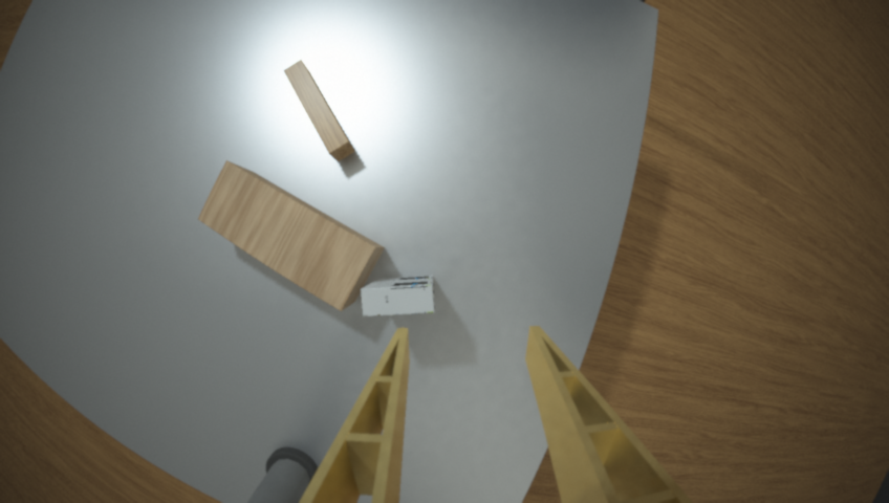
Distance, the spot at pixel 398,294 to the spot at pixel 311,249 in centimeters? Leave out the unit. 13.1
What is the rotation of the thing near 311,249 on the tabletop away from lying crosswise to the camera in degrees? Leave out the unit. 29
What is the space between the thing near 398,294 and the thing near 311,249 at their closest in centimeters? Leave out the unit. 1.4
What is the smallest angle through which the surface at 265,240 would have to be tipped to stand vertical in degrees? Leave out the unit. 90
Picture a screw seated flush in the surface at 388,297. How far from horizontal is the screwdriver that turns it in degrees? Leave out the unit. 90
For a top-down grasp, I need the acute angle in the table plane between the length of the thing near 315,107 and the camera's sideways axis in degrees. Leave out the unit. 59
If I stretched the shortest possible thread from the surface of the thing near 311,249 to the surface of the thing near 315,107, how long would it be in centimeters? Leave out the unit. 7.2
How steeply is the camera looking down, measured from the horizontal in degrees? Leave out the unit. 88
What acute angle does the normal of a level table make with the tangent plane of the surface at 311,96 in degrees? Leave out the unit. 90
